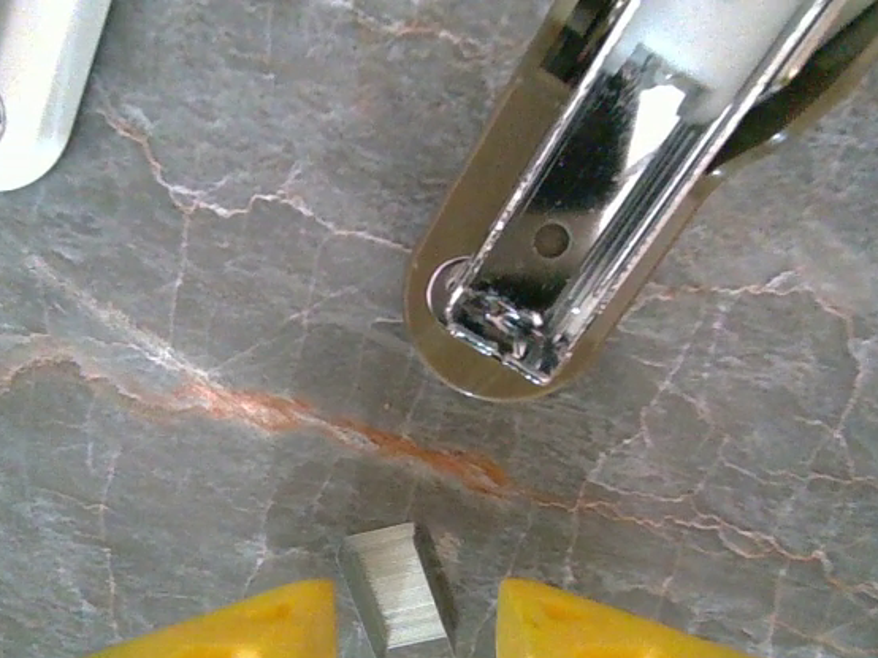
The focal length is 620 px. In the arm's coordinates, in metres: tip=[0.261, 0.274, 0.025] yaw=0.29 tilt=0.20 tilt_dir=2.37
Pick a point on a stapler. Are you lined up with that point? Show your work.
Stapler: pixel (636, 102)
Spot straight below the gripper: (421, 582)
Error right in the image: about 0.023 m
Error up in the image: about 0.068 m
Image right, in the arm's axes = (cos(yaw), sin(yaw)) = (cos(0.29), sin(0.29)) = (0.958, 0.286)
Image up, in the arm's axes = (-sin(yaw), cos(yaw)) = (-0.286, 0.958)
Move = error right * image right + error up * image up = 0.023 * (0.958, 0.286) + 0.068 * (-0.286, 0.958) = (0.003, 0.072) m
New position = tip + move = (0.261, 0.274) + (0.003, 0.072) = (0.264, 0.346) m
Distance to move = sqrt(0.003^2 + 0.072^2) = 0.072 m
Lined up (within 0.02 m)? 0.072 >= 0.02, so no
